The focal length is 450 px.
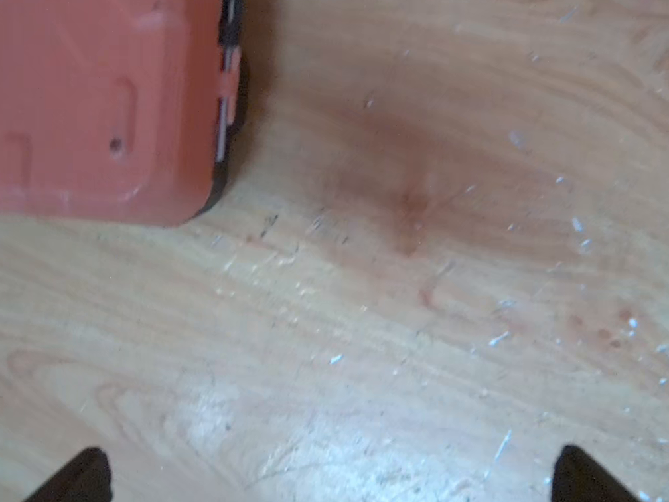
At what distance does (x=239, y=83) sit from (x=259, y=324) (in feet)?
0.297

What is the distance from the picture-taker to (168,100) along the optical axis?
130 mm

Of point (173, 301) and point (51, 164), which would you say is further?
point (173, 301)

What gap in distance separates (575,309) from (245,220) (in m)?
0.137

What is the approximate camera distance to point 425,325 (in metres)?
0.184

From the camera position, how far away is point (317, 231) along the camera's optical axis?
0.605 ft

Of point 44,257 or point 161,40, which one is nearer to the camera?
point 161,40

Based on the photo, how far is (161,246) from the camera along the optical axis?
7.44 inches

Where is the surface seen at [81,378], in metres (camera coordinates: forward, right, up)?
(0.195, -0.110, -0.051)

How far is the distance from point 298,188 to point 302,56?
51mm

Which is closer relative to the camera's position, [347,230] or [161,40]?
[161,40]

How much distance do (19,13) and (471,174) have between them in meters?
0.163

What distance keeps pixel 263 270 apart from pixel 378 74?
0.089 m

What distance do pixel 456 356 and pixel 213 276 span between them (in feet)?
0.344

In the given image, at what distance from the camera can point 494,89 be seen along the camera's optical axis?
0.577ft

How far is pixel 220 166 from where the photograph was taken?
157 millimetres

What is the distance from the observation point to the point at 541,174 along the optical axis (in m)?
0.177

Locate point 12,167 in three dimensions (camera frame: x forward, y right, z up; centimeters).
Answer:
(13.3, -9.8, 2.4)

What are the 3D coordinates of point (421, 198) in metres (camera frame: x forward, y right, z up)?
(0.181, 0.035, 0.020)

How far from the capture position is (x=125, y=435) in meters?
0.195

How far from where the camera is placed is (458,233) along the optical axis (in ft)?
0.593
